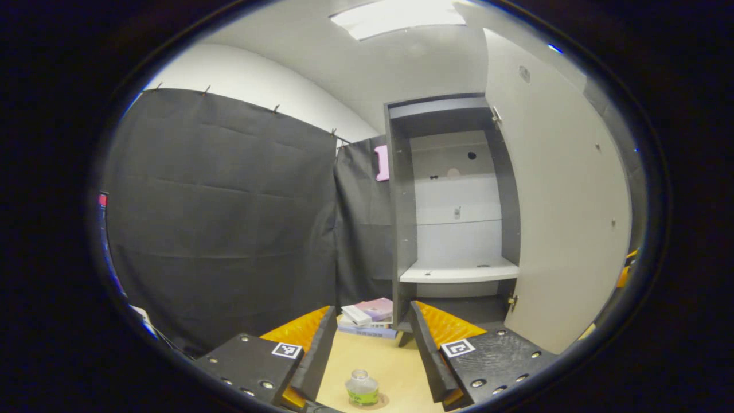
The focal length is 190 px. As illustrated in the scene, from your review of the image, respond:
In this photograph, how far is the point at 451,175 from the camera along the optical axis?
2.464 ft

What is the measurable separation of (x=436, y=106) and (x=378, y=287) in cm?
117.7

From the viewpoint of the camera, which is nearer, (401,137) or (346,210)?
(401,137)

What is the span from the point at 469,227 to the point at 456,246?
11.2 centimetres

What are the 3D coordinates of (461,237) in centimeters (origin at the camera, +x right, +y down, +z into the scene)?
(40.7, 14.1, 70.5)

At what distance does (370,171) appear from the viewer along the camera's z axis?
1.402 m

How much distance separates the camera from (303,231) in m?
1.161

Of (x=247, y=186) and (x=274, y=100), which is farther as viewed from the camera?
(x=274, y=100)

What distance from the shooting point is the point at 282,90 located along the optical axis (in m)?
1.586

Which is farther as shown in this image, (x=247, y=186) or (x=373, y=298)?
(x=373, y=298)

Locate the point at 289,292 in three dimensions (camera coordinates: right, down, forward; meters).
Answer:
(-0.491, 0.608, 0.983)

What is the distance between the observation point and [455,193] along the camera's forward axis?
0.736m

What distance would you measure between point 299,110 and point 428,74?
1764 mm

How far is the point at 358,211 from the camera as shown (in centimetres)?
130.2

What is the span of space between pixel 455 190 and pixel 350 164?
3.197ft

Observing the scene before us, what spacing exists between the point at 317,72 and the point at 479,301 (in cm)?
301.3

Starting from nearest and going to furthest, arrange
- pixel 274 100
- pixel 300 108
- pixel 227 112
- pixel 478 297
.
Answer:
pixel 478 297, pixel 227 112, pixel 274 100, pixel 300 108

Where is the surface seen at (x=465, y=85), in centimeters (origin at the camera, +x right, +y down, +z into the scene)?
(141.2, -199.2, 174.5)

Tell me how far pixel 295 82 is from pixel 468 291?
293.6 cm

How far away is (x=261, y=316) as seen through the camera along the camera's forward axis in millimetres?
793

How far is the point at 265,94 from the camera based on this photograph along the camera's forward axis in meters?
1.396

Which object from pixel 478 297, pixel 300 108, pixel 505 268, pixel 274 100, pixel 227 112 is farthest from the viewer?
pixel 300 108

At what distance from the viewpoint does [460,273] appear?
1.535 feet
